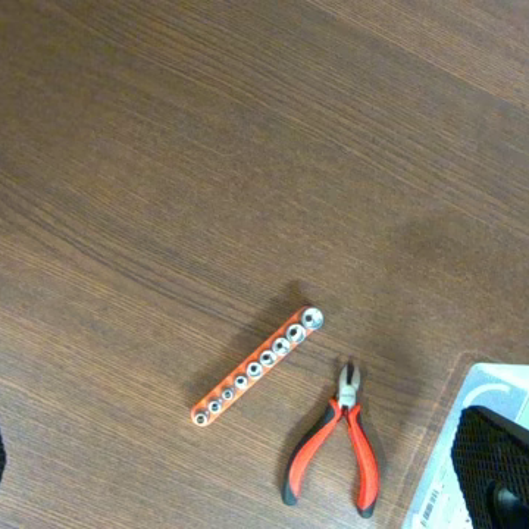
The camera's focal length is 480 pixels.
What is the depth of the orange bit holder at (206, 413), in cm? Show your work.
Actual size ≈ 12.3 cm
Edge pixels: (194, 423), (317, 310)
Size in the image = sqrt((317 - 194)^2 + (423 - 310)^2) = 167 px
Depth = focal length * actual size / size in the image = 480 * 12.3 / 167 = 35.4 cm
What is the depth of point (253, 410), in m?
0.36
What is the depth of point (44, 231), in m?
0.36
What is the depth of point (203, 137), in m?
0.38
